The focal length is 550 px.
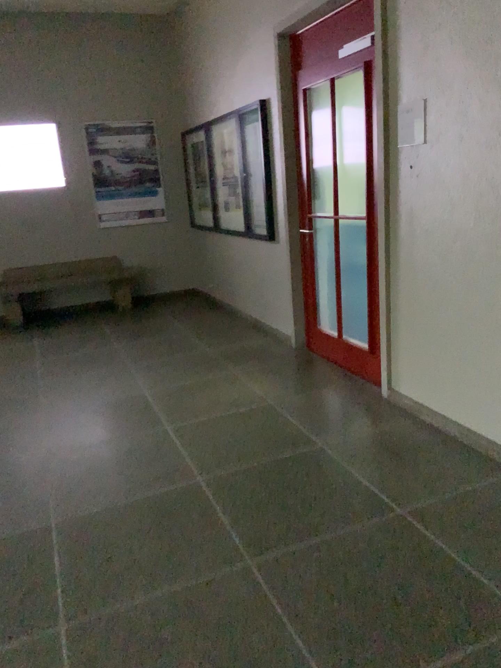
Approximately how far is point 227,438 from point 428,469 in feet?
3.62

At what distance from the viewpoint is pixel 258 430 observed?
3211 mm

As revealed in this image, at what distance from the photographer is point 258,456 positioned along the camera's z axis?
291 cm

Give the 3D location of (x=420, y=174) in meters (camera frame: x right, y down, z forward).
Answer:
(0.89, -0.79, 2.89)

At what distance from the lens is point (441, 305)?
2.89 metres

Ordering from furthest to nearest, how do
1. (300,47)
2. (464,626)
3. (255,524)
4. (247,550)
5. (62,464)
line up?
(300,47) > (62,464) > (255,524) > (247,550) > (464,626)

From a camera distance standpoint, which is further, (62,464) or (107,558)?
(62,464)

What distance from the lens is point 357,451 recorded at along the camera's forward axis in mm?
2863

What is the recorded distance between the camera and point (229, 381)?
4023 mm

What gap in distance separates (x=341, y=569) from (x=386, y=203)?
2.01 metres

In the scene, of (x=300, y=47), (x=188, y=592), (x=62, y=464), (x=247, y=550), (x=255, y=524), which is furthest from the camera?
(x=300, y=47)

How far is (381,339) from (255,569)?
1.85 m

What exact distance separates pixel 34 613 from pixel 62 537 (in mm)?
435

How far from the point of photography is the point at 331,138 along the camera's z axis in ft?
12.2

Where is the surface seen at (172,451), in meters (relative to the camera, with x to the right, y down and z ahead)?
(-0.42, 0.69, 3.05)

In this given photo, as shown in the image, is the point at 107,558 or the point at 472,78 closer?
the point at 107,558

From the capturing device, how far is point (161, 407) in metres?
3.66

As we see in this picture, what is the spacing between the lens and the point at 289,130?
4.23m

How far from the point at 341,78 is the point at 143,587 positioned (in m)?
3.05

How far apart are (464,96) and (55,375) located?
11.5 feet

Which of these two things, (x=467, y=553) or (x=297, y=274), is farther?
(x=297, y=274)

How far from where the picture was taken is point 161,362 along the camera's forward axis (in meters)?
4.55

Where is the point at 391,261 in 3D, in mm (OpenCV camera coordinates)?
(831, -384, 3240)
